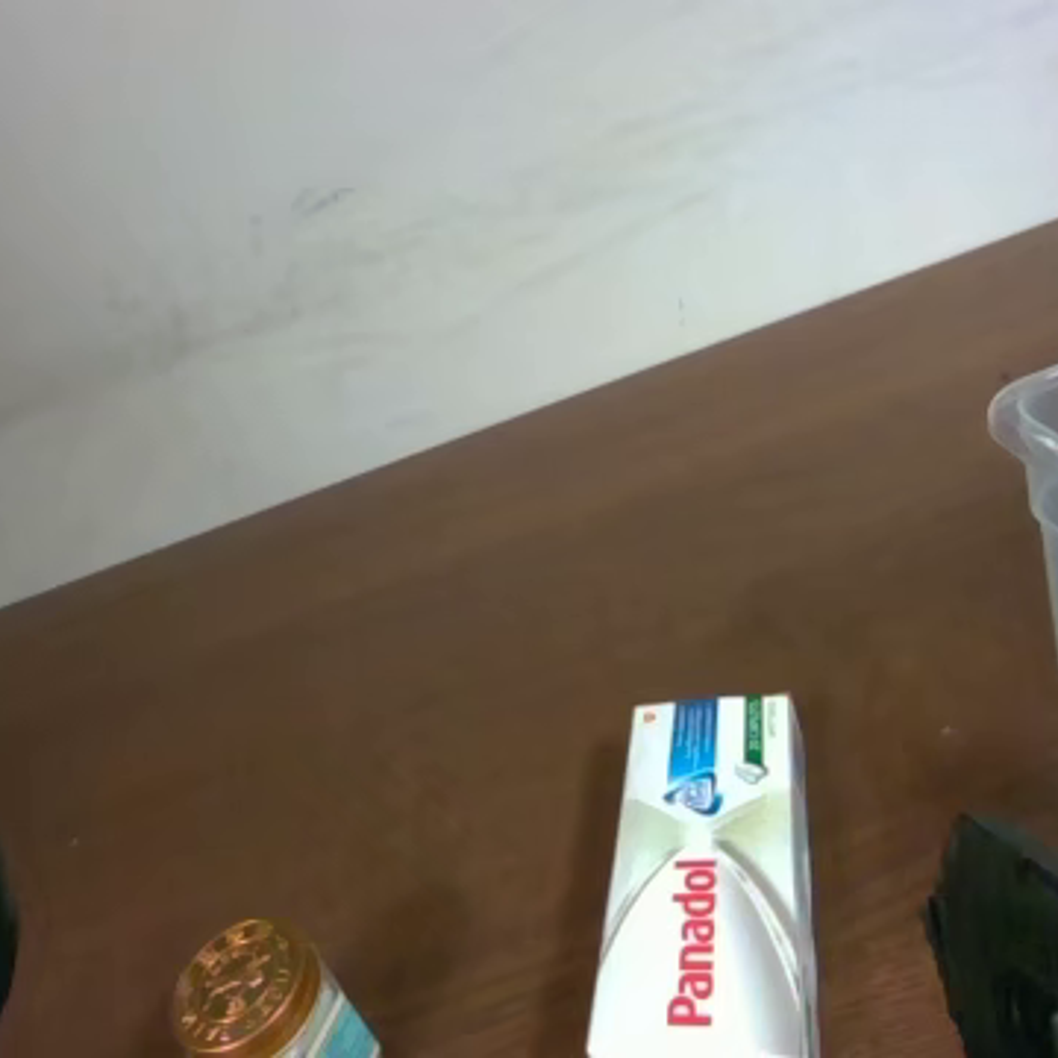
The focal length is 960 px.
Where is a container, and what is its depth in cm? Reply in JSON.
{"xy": [260, 1003], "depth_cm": 22.9}
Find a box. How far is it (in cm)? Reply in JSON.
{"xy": [703, 968], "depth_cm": 23.3}
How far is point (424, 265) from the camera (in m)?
0.58
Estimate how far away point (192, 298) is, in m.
0.58
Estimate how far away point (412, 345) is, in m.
0.60
